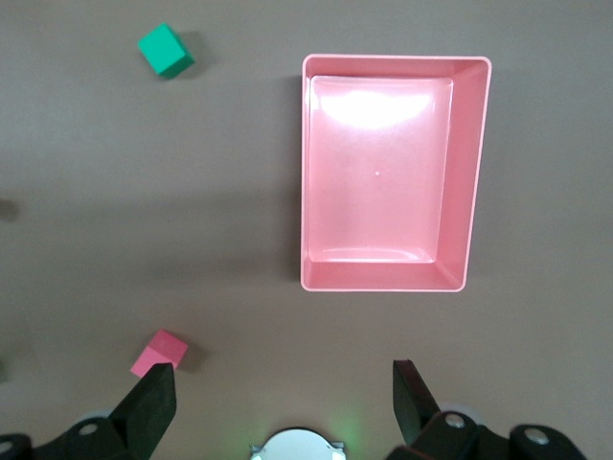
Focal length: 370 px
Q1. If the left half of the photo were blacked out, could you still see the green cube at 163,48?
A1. No

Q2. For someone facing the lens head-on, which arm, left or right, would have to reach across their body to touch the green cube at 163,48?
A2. Left

